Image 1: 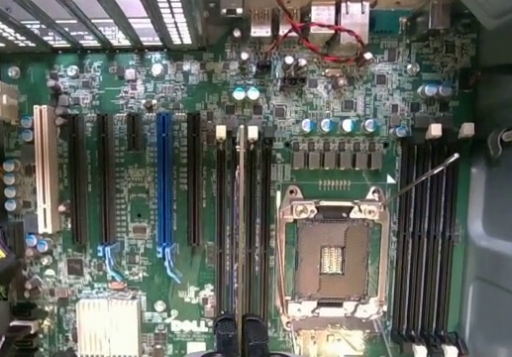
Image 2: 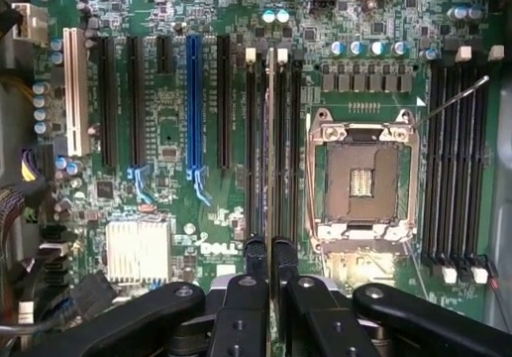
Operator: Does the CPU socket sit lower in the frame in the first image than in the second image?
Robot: Yes
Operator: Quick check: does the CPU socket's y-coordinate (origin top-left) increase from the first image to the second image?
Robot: No
